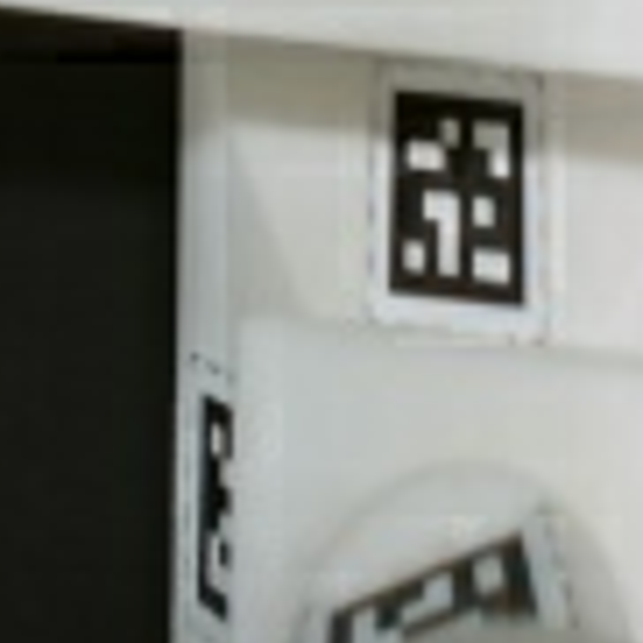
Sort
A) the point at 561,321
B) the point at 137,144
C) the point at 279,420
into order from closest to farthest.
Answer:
1. the point at 279,420
2. the point at 561,321
3. the point at 137,144

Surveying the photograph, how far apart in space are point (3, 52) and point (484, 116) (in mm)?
78

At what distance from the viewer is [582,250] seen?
0.165 meters

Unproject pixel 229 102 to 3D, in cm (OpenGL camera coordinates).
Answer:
(-1.4, 1.8, -16.9)

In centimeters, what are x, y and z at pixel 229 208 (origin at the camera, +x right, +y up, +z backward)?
(-1.4, 1.0, -16.9)

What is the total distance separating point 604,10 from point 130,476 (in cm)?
9.0

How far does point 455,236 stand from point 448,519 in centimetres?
5.1

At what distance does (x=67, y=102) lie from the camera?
0.605 ft

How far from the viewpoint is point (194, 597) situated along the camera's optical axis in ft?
0.587

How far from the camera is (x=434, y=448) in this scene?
12.2cm

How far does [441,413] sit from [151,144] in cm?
7.8

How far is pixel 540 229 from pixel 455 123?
0.051ft

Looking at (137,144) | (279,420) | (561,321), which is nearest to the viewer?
(279,420)

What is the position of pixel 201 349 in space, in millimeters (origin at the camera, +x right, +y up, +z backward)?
(-19, -3, -175)

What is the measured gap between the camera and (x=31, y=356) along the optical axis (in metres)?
0.189

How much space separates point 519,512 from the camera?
4.58 inches

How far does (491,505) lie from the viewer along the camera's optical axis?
118mm

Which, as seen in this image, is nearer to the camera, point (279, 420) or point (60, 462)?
point (279, 420)

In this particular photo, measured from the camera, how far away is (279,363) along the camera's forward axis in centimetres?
12.2

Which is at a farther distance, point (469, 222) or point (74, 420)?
point (74, 420)

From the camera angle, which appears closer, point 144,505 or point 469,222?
point 469,222

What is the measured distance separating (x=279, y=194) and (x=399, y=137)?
0.019 metres

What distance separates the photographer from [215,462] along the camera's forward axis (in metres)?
0.174
